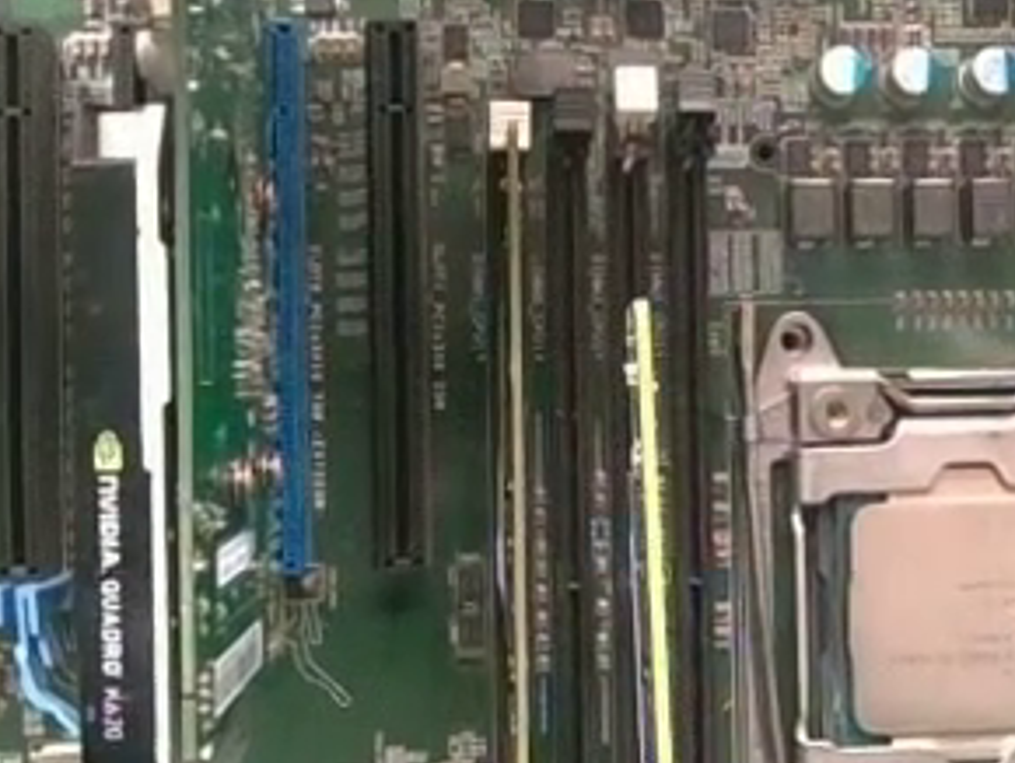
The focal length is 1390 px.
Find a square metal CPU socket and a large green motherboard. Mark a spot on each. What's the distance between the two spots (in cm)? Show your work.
Square metal CPU socket: at (978, 589), depth: about 23.3 cm
Large green motherboard: at (953, 222), depth: about 23.9 cm
Difference across the image: about 6.2 cm
Depth difference = 23.9 - 23.3 = 0.6 cm
Total distance = sqrt(difference across the image^2 + depth difference^2) = sqrt(6.2^2 + 0.6^2) = 6.2 cm
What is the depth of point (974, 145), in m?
0.240
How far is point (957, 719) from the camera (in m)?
0.232
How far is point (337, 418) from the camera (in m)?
0.233
